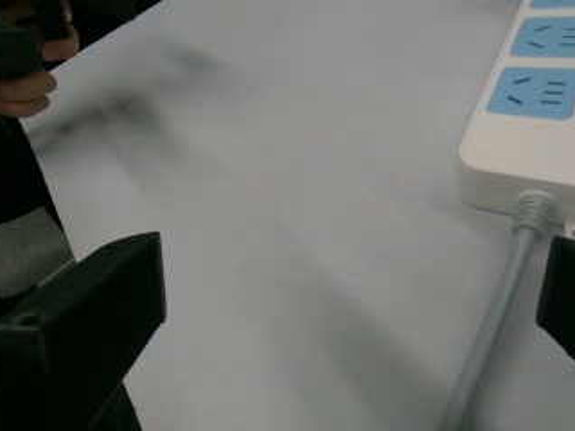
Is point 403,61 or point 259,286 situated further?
point 403,61

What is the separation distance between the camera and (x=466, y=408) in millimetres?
129

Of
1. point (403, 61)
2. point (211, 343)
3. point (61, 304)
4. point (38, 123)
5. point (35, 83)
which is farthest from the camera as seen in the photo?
point (38, 123)

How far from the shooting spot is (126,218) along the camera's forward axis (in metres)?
0.272

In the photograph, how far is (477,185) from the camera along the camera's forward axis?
0.165 m

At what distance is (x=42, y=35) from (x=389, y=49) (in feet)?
0.869

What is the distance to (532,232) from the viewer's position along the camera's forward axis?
144 mm

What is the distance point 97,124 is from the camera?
0.373m

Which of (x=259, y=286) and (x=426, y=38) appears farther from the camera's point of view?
(x=426, y=38)

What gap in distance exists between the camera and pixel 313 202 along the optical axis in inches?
8.58

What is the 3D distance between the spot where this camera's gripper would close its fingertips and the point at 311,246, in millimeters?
89

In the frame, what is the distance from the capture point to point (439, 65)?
0.247 metres

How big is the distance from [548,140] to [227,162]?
187 millimetres

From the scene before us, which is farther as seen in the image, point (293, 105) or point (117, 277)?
point (293, 105)

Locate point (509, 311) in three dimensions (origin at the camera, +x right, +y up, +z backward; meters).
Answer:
(0.081, -0.035, -0.137)

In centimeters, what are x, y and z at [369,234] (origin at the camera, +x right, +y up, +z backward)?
(4.1, -0.9, -19.2)

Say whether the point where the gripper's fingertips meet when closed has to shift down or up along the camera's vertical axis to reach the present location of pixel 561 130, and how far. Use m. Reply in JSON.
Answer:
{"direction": "up", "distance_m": 0.041}

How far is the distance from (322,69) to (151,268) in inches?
9.70

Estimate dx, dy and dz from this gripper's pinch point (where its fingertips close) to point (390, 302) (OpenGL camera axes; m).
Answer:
(0.030, -0.031, -0.056)

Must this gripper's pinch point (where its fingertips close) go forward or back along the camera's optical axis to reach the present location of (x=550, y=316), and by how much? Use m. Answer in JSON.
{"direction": "back", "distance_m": 0.025}

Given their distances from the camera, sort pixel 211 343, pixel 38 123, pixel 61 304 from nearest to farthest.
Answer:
pixel 61 304 → pixel 211 343 → pixel 38 123

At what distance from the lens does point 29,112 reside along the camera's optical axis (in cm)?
33.2

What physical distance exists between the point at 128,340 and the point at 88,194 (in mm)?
262

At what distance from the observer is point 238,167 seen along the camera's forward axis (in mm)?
260

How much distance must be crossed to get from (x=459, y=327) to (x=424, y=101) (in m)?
0.141

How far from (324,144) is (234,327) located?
0.399 feet

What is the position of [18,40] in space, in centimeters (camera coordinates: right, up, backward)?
(-14.8, 9.7, -22.3)
